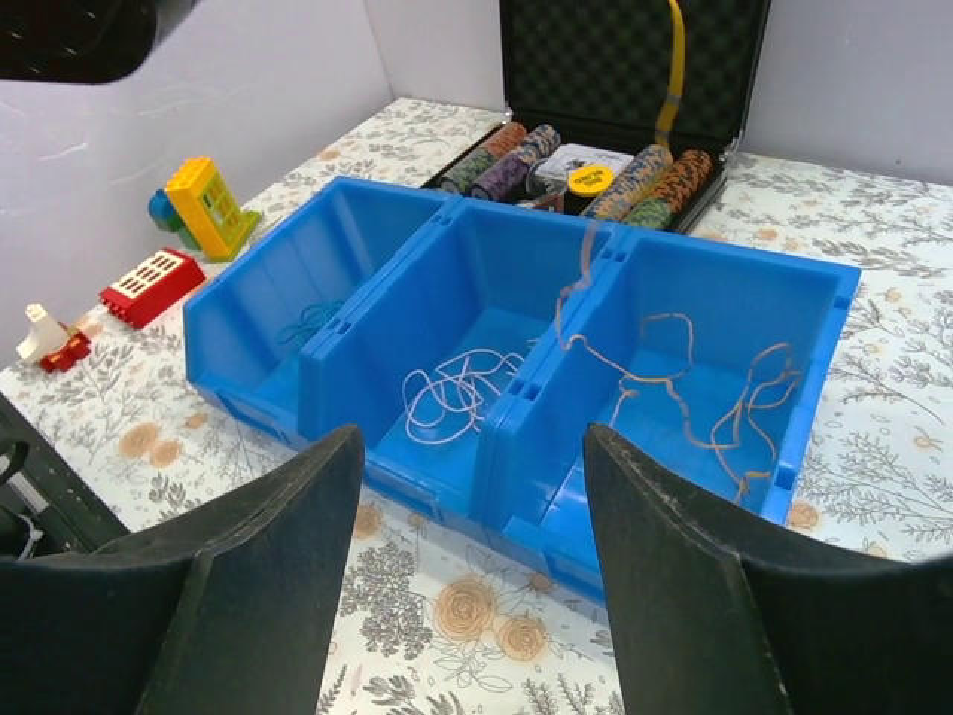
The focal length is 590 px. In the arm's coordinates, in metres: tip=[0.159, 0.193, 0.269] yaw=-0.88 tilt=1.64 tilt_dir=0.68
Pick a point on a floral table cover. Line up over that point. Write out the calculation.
Floral table cover: pixel (448, 629)
Going straight down, the gripper lands at: (562, 704)
Gap right in the image ≈ -0.068 m
Gap up in the image ≈ 0.046 m
Image right, in the arm's axes = (cos(yaw), sin(yaw)) = (cos(-0.88), sin(-0.88)) = (0.637, -0.771)
Image up, in the arm's axes = (-sin(yaw), cos(yaw)) = (0.771, 0.637)
Move = gap right × image right + gap up × image up = -0.068 × (0.637, -0.771) + 0.046 × (0.771, 0.637) = (-0.008, 0.082) m
Target = tip + move = (0.159, 0.193) + (-0.008, 0.082) = (0.151, 0.275) m
Length of the move = √((-0.008)² + 0.082²) = 0.082 m
Lined up already (within 0.02 m)? 0.082 ≥ 0.02, so no
